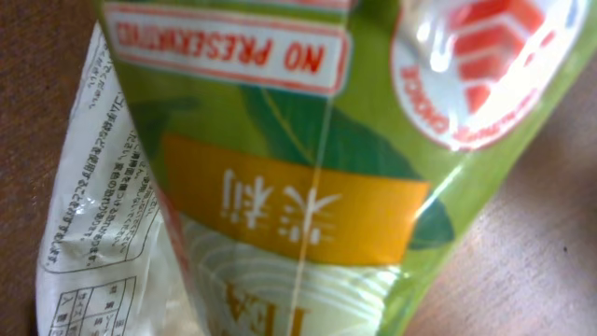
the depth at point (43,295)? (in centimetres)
13.9
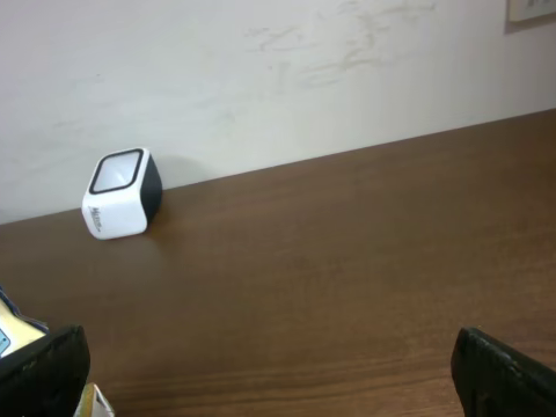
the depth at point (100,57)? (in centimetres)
54.2
